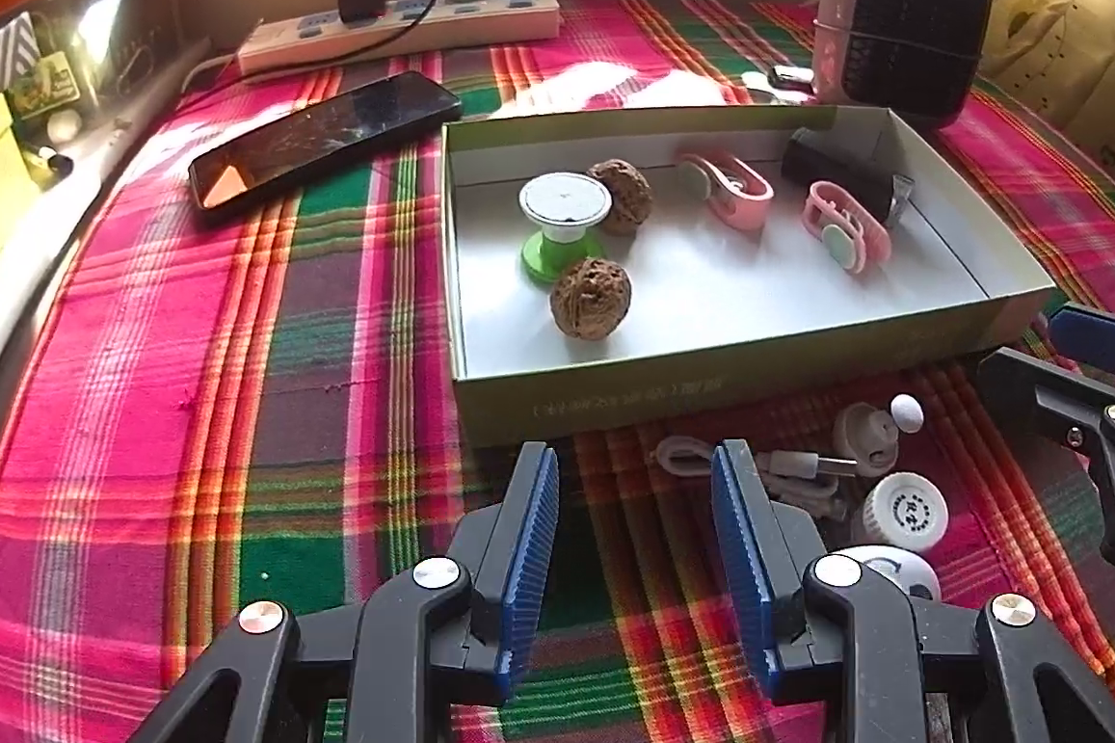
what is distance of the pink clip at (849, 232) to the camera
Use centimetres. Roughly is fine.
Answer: 25 cm
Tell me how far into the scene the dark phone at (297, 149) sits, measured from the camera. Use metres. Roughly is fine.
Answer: 0.28 m
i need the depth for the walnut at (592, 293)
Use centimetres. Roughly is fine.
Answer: 20 cm
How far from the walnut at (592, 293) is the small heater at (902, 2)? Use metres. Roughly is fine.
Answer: 0.27 m
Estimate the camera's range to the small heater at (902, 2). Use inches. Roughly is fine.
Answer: 12 in
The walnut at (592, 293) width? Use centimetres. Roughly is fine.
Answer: 3 cm
